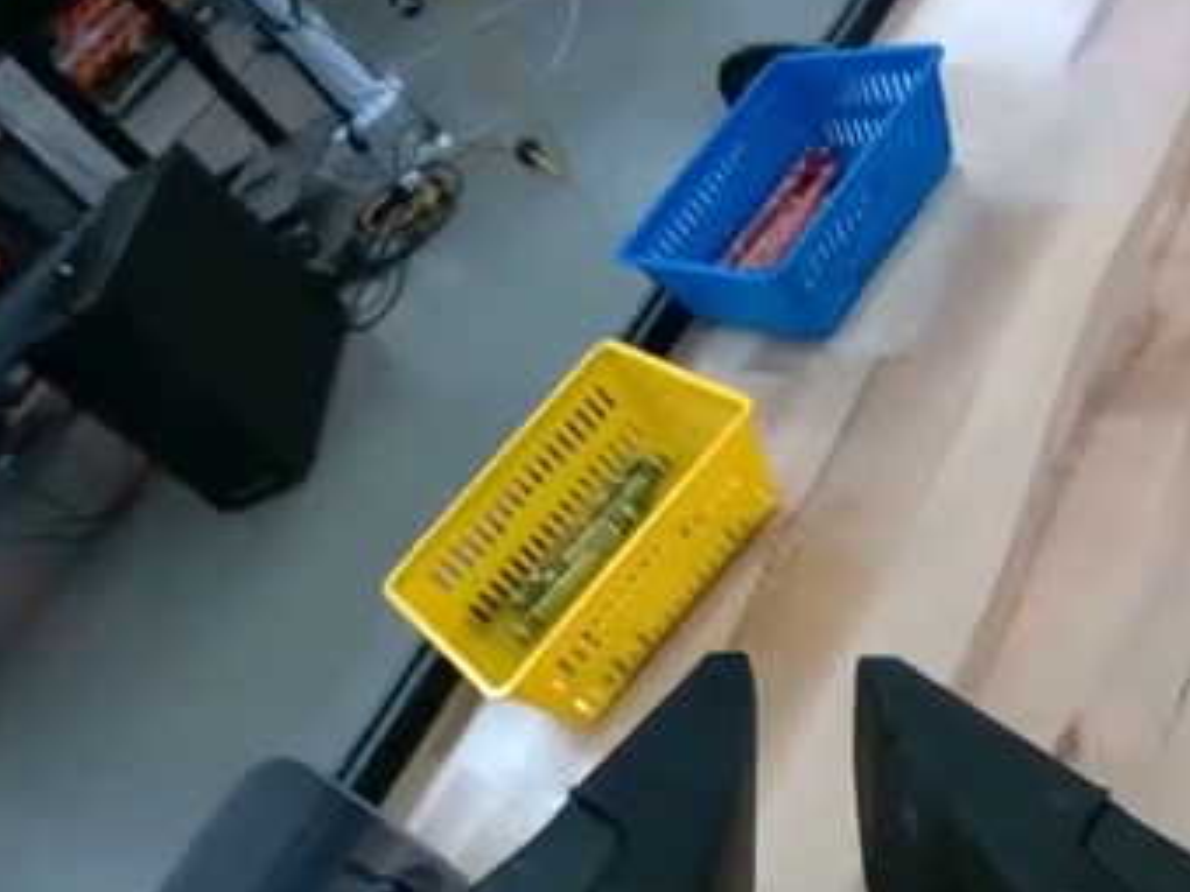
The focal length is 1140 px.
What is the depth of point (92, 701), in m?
2.443
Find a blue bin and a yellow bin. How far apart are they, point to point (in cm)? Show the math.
Blue bin: pixel (852, 99), depth ≈ 58.2 cm
Yellow bin: pixel (635, 407), depth ≈ 52.9 cm
Offset across the image ≈ 19.6 cm
Depth offset = 58.2 − 52.9 = 5.3 cm
Distance = √(offset across the image² + depth offset²) = √(19.6² + 5.3²) = 20.3 cm
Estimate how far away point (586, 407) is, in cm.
52.3
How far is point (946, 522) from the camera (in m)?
0.434
